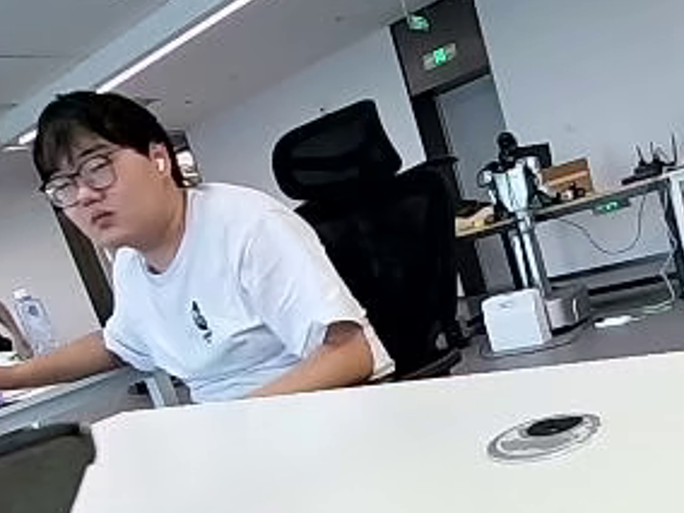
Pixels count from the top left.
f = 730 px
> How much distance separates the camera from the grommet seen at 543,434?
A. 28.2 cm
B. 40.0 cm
B.
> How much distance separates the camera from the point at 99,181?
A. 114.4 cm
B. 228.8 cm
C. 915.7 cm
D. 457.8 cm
A.
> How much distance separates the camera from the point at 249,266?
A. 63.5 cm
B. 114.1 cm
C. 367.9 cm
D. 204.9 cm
B.
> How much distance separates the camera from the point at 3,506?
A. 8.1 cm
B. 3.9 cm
A.
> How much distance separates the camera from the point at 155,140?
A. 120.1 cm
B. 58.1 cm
A.
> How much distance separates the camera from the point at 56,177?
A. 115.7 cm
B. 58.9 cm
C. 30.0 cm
A.
